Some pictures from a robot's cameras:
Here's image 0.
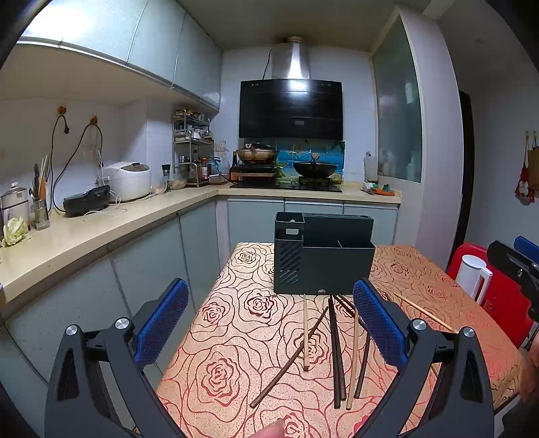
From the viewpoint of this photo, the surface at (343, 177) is 168.3 cm away.
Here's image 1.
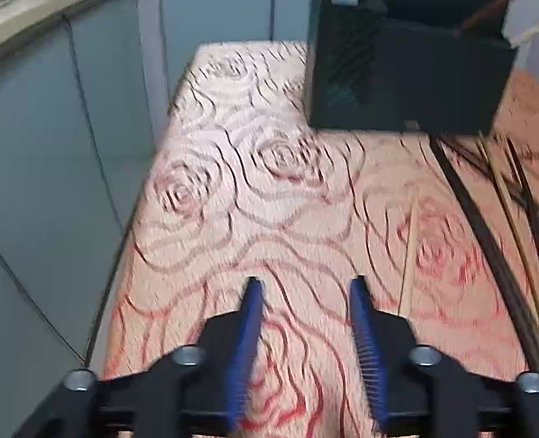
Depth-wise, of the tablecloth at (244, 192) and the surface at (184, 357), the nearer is the surface at (184, 357).
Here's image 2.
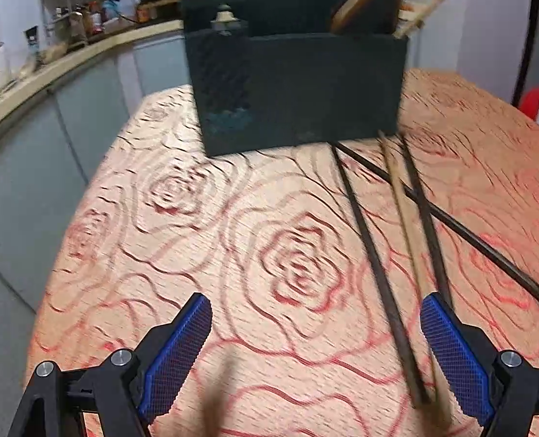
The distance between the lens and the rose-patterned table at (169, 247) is 21.0 cm.
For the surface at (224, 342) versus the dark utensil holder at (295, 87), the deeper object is the dark utensil holder at (295, 87).
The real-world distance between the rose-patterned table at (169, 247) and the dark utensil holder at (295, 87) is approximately 17.4 cm.
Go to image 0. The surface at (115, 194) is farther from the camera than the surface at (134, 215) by 21.2 cm.
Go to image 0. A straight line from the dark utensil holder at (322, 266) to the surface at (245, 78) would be 182.9 cm long.
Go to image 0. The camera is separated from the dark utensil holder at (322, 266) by 40.0 cm.
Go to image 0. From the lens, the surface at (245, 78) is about 153.8 cm away.
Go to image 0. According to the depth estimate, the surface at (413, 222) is 95.1 cm from the camera.
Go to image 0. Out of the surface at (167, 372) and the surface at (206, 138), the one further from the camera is the surface at (206, 138).
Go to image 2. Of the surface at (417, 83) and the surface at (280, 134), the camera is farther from the surface at (417, 83).
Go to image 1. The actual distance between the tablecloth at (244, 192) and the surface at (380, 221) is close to 10.1 cm.
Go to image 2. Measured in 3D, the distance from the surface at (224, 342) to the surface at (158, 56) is 111.8 cm.
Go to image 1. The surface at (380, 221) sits 24.8 cm from the camera.
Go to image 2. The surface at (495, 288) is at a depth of 15.1 cm.
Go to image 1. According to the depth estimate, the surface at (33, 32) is 49.8 cm from the camera.
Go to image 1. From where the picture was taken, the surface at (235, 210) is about 25.4 cm away.
